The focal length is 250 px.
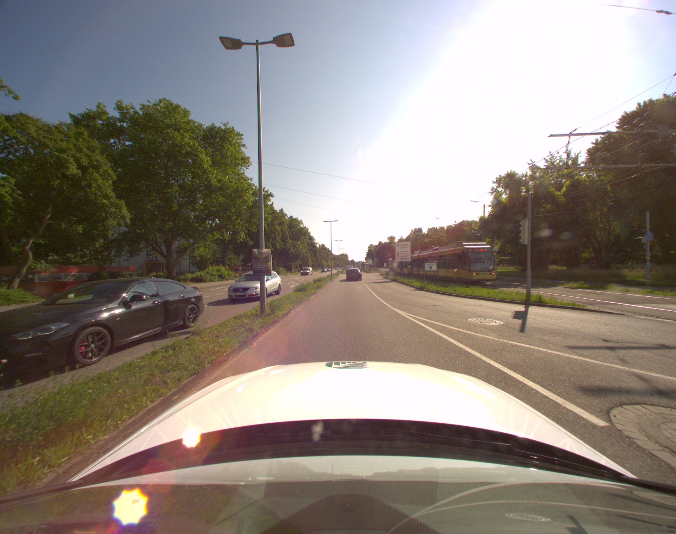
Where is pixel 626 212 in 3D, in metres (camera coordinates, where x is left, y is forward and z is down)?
(-32.65, 29.15, -5.97)

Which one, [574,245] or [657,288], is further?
[574,245]

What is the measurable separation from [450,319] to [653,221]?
36.1 metres

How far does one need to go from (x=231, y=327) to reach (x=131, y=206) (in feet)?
75.2

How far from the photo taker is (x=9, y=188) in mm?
11321

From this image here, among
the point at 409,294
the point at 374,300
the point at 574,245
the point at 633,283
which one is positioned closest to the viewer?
the point at 374,300

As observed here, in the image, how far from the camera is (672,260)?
2924 cm

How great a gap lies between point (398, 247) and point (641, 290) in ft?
66.7

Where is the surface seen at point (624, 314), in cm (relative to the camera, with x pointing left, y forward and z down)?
(-848, 760, 144)

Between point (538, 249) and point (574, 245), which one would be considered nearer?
point (538, 249)

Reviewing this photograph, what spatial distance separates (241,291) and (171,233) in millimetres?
21917

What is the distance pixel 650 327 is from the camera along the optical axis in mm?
5977

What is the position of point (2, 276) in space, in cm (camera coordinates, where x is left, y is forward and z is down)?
(2313, 1720, 74)

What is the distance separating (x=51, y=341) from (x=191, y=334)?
206 cm

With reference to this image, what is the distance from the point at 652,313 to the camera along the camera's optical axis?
762 centimetres

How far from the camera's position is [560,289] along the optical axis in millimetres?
14868

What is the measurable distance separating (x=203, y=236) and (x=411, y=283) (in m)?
26.0

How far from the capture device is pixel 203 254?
3900 centimetres

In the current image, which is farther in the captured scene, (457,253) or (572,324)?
(457,253)

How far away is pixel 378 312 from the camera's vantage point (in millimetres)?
8454

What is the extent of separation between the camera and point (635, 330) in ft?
18.8

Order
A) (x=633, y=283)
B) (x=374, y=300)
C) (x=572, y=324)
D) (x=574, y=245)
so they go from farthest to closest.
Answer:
(x=574, y=245) > (x=633, y=283) > (x=374, y=300) > (x=572, y=324)

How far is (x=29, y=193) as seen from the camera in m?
14.7
